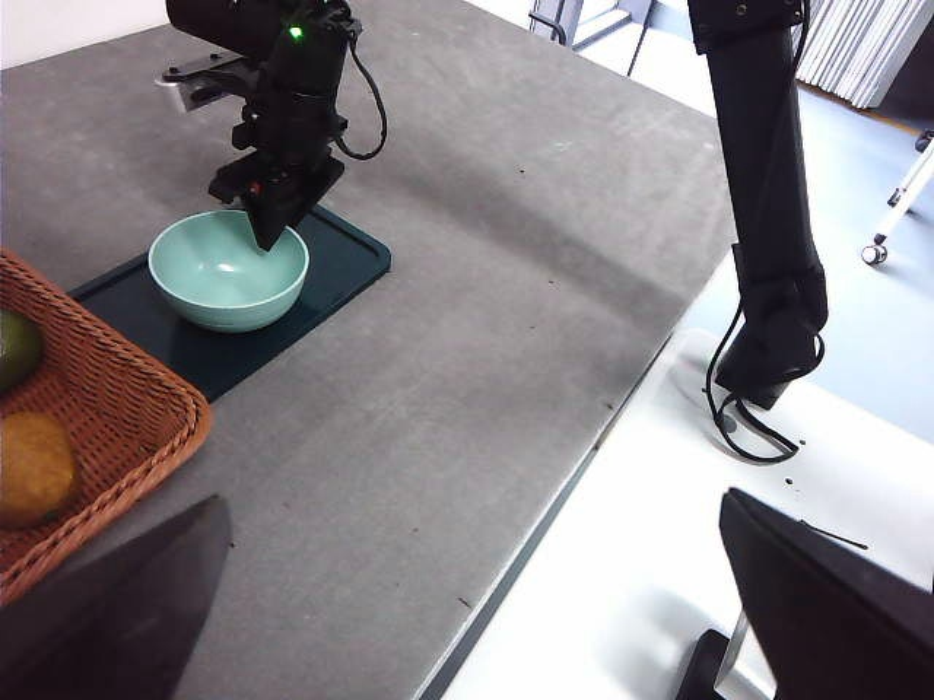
Along the tool axis, the golden oval fruit at (34, 467) sits beyond the tool tip by twenty-four centimetres.
In the photo, the golden oval fruit at (34, 467) is found to the left of the gripper.
